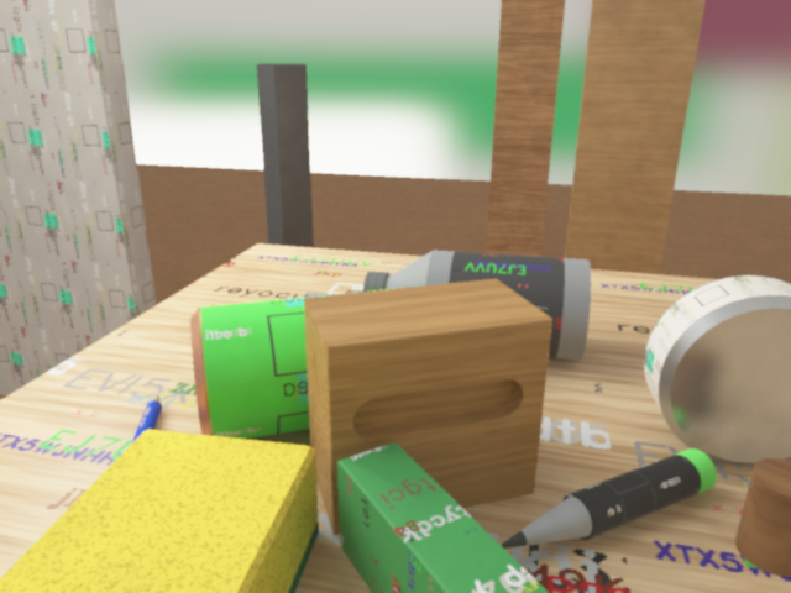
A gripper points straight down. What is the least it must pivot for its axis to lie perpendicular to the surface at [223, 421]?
75 degrees
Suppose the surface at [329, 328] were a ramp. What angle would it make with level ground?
0 degrees
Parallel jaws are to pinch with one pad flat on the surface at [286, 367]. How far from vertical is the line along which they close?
66 degrees
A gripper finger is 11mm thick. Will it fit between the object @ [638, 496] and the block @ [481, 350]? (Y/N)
Y
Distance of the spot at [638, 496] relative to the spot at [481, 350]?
88mm
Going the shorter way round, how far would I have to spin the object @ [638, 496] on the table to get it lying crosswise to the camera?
27 degrees
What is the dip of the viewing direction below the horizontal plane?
21 degrees
